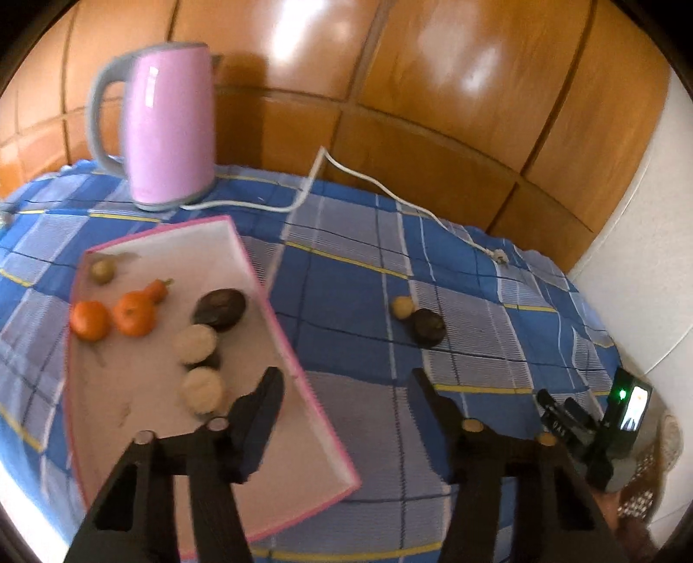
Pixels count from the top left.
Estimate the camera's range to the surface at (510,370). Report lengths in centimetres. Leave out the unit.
28.4

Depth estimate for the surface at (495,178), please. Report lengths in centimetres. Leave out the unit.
44.2

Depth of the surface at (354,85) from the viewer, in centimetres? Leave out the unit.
33.9

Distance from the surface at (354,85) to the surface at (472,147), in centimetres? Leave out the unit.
24.5

